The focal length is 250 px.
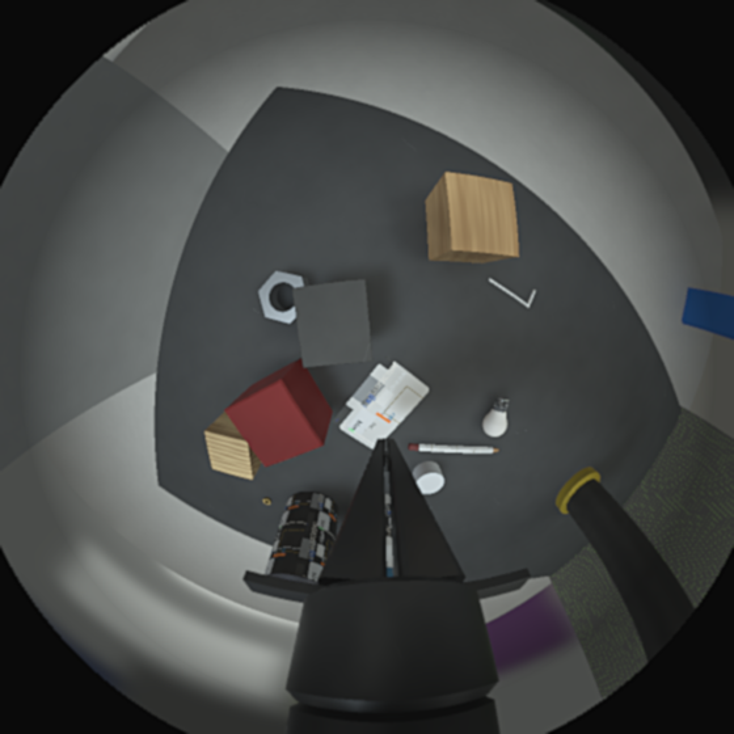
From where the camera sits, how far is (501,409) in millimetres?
223

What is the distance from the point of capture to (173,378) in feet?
0.763

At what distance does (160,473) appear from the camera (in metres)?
0.280

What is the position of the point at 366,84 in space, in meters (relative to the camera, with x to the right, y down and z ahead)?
(-0.003, -1.493, 0.736)

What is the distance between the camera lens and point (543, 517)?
0.308 meters

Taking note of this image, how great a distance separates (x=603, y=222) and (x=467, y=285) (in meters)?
1.793

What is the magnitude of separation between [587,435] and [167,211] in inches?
32.96

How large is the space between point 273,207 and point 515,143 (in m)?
1.533

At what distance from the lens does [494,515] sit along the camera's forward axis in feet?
0.972

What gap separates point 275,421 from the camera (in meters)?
0.178

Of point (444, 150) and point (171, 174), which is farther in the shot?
point (171, 174)

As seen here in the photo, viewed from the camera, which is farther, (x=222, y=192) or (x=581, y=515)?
(x=581, y=515)

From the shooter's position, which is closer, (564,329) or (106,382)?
(564,329)

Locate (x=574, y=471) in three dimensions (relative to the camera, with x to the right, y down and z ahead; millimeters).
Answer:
(325, 163, 279)

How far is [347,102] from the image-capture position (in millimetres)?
150

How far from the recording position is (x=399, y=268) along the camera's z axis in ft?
0.667

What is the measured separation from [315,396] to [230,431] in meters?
0.090
